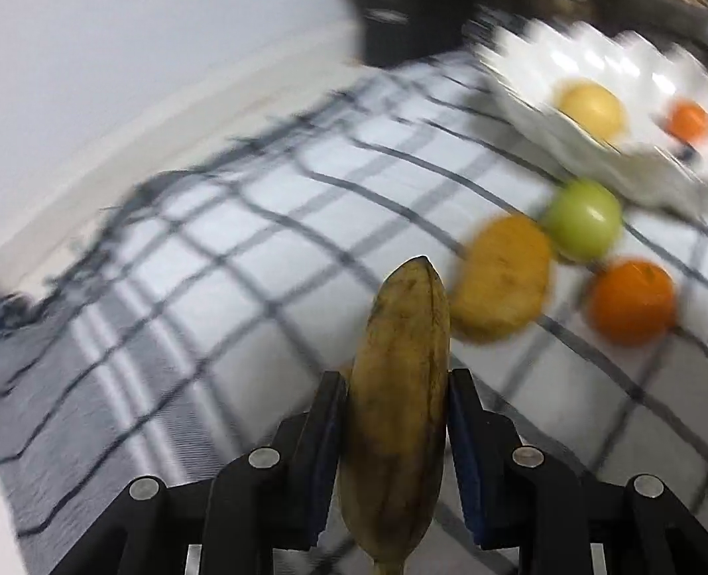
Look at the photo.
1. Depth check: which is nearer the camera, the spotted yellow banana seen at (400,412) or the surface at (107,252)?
spotted yellow banana seen at (400,412)
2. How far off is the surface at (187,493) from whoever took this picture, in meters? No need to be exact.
0.07
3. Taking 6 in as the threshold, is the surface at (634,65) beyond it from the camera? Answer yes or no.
yes
